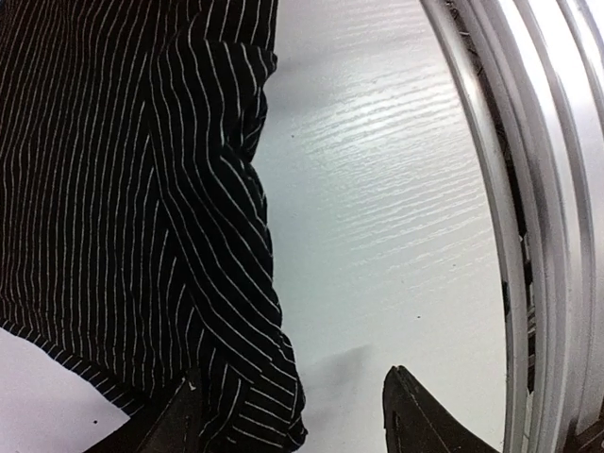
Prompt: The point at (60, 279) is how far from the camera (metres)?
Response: 0.116m

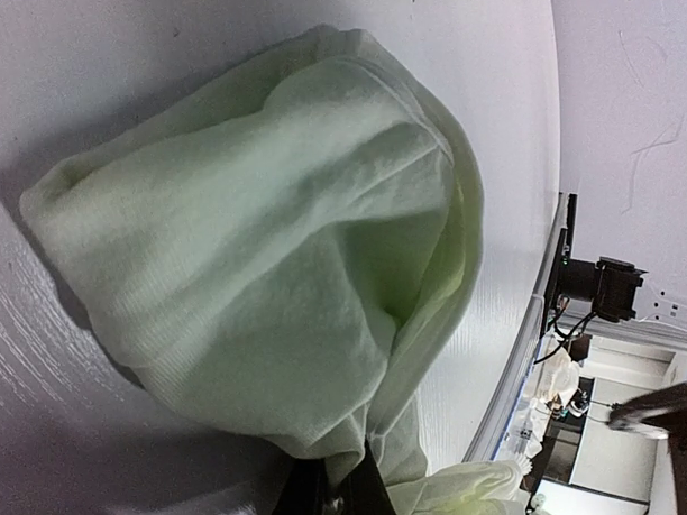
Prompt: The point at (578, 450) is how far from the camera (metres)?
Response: 4.130m

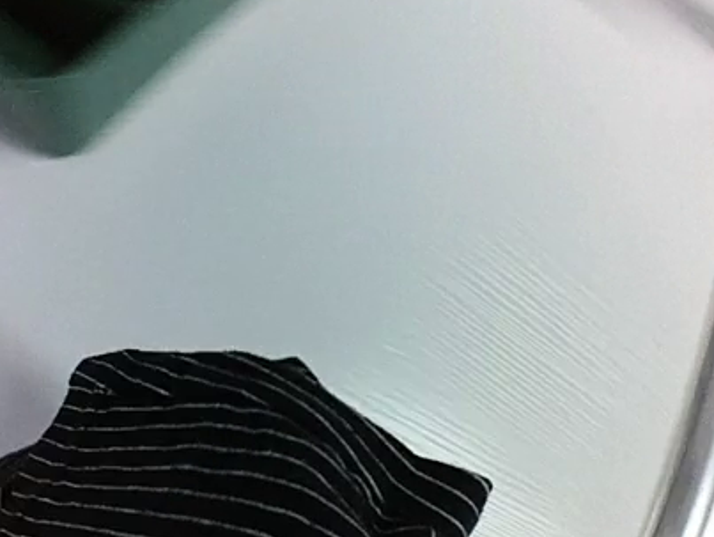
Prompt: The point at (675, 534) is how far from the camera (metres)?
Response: 0.310m

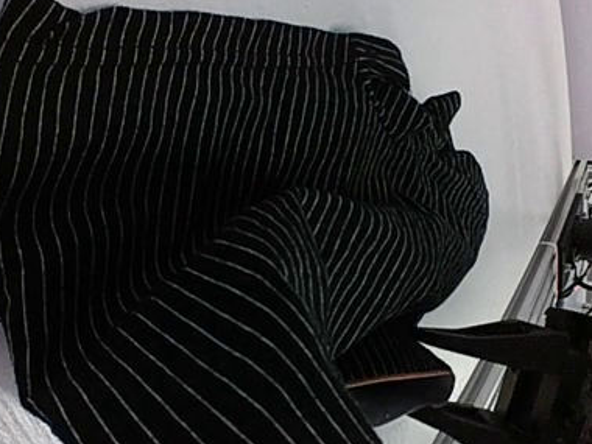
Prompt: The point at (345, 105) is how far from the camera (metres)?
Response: 0.211m

